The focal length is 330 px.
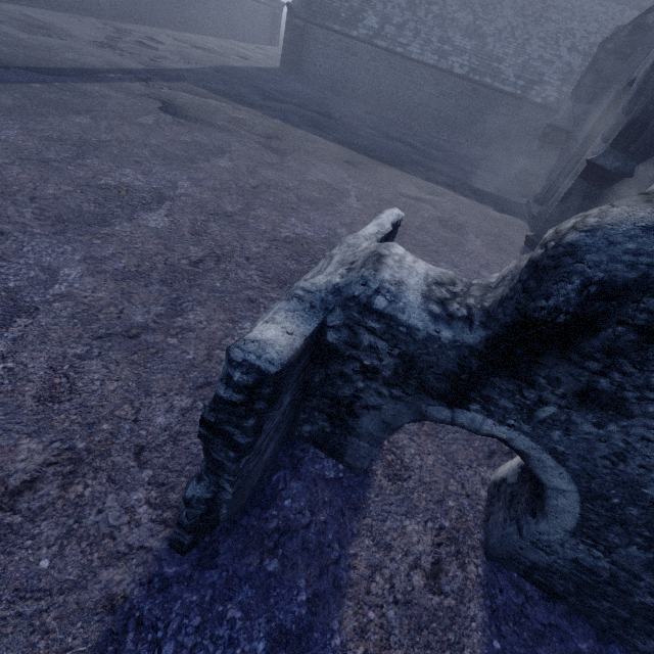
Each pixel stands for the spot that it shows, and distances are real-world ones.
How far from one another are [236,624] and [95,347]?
2848 mm

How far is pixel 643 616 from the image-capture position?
2479mm

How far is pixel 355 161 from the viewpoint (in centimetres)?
1088

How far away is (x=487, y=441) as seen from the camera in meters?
3.91

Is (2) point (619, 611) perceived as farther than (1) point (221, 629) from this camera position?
Yes

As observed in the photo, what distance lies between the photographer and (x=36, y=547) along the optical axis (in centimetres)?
224

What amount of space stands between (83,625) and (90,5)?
2735 centimetres

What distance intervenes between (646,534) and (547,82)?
24.7 m

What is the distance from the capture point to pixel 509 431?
85.0 inches

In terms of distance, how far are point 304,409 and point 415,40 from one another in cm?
2500

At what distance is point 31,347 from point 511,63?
1016 inches

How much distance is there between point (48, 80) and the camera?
8.90 m

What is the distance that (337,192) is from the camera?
8477 millimetres

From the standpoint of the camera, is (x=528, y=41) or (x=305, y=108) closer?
(x=305, y=108)

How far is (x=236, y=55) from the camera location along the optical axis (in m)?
21.3

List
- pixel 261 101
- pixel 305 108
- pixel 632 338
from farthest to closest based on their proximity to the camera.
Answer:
pixel 305 108 > pixel 261 101 > pixel 632 338

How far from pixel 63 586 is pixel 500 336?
126 inches

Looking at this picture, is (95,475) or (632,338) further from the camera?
(95,475)

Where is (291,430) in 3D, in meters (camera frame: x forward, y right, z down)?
(3.12, -0.34, 0.99)

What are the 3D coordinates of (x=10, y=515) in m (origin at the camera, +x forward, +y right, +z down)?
(2.33, -2.25, 1.34)

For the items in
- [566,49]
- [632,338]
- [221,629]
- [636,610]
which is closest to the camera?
[632,338]

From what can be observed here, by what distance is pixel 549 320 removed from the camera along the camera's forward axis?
1.63 m

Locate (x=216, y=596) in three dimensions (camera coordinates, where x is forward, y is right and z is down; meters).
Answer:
(2.30, -0.78, 1.90)
